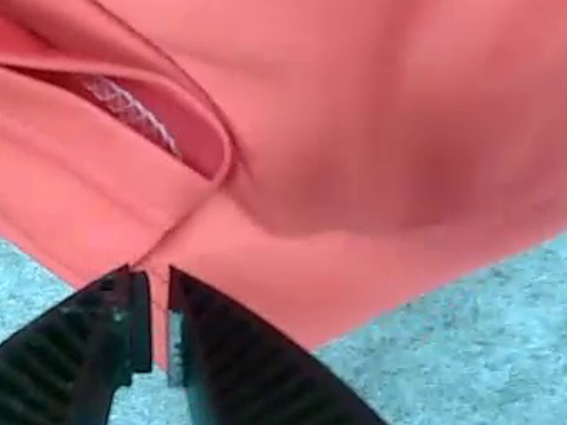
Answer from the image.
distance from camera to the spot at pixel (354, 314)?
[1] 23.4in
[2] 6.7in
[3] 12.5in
2
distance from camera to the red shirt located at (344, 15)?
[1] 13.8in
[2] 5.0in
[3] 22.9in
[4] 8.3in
2
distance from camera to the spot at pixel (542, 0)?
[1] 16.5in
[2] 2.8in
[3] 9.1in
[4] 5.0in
4
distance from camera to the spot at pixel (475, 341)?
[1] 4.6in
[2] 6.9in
2
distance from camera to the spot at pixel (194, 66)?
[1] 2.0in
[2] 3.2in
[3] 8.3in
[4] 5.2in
4
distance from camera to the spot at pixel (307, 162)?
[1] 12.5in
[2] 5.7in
2
